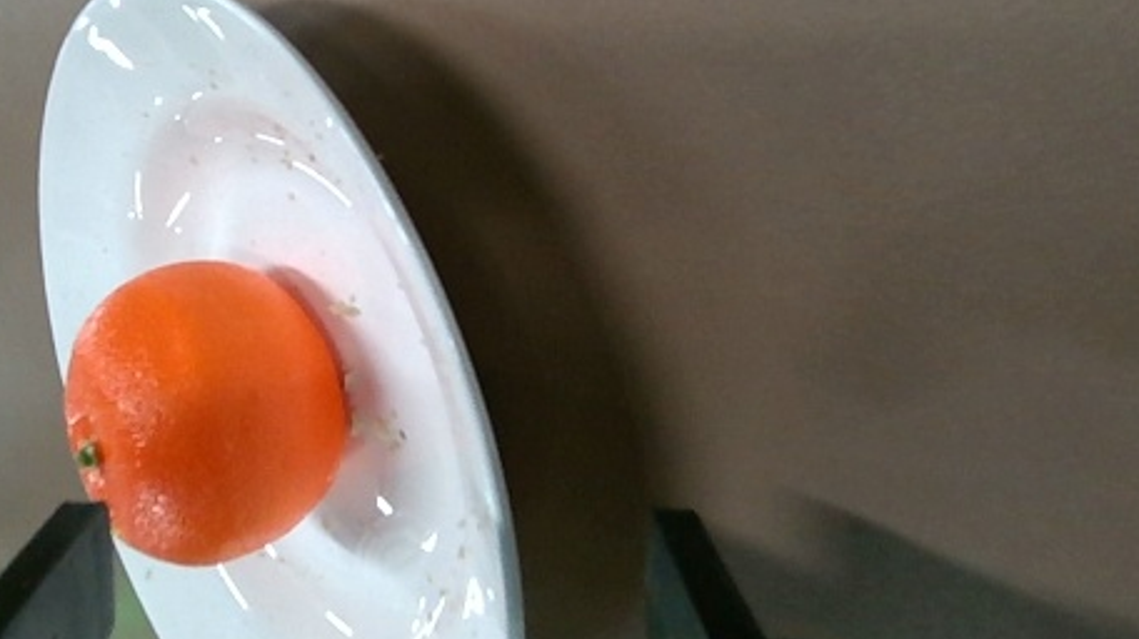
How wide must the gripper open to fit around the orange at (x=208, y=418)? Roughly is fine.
7 centimetres.
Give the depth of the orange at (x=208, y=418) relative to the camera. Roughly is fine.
22 centimetres.
